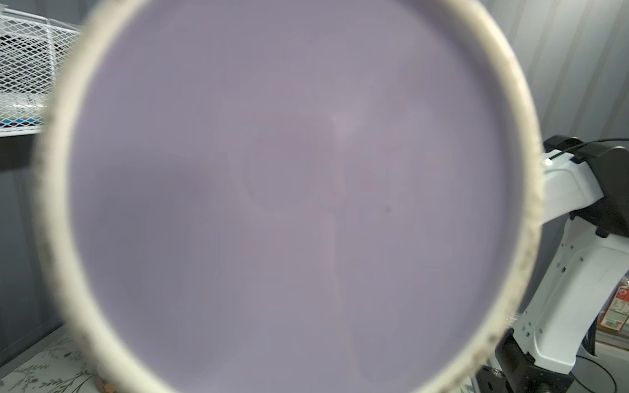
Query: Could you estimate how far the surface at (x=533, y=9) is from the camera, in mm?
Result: 530
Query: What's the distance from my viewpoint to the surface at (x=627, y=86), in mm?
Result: 527
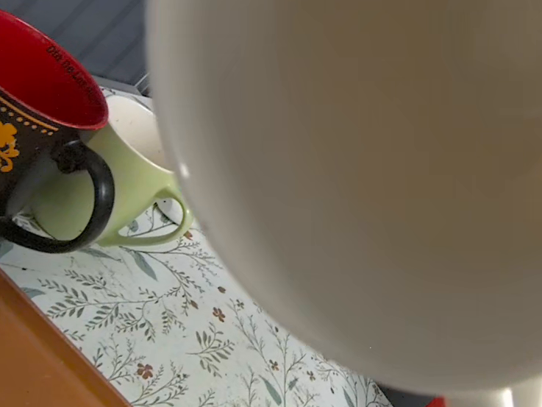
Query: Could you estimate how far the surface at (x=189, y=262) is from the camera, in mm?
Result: 586
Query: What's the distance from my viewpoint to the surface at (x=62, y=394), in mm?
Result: 371
